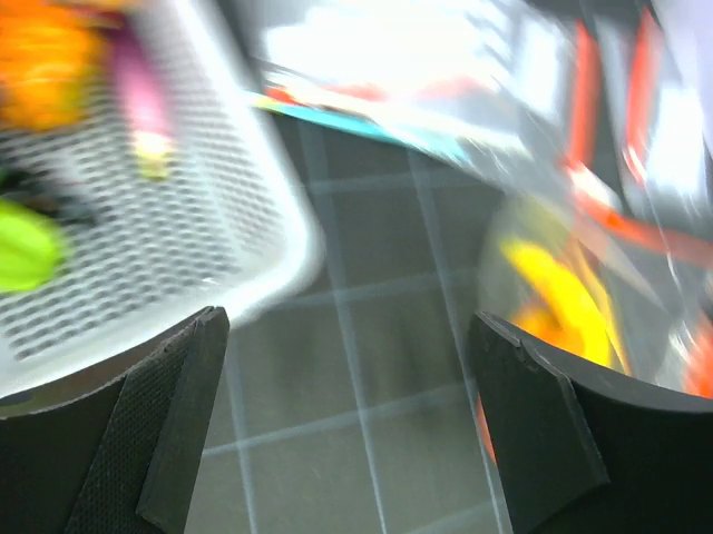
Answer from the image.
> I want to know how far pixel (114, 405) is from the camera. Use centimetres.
I'd say 7.9 centimetres.
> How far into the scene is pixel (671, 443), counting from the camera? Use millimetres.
The depth is 56 millimetres.
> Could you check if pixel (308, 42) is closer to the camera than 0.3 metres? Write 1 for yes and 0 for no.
0
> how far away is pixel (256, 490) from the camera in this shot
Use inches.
It's roughly 13.6 inches from the lens.
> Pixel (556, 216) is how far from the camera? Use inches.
Approximately 19.3 inches.
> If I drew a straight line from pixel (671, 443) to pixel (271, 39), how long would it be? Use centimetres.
It's about 47.6 centimetres.
